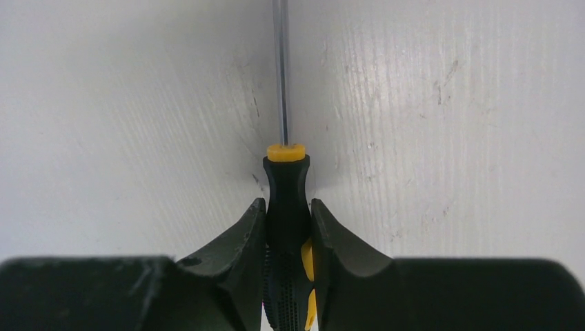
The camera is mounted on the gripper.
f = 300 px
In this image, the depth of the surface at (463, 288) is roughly 32 millimetres.
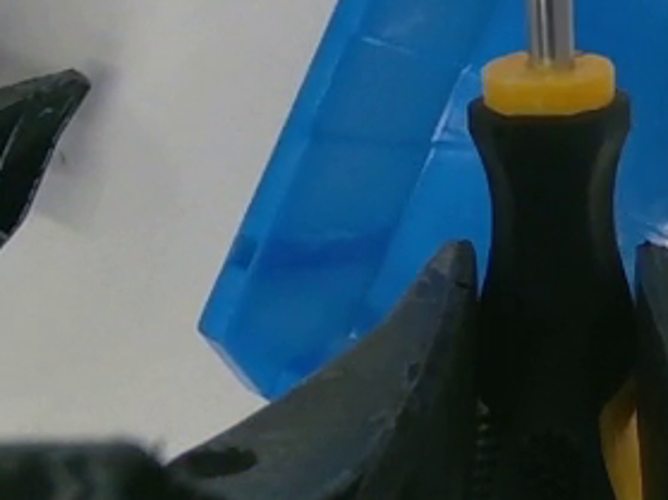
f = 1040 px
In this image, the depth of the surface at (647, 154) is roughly 407 millimetres.
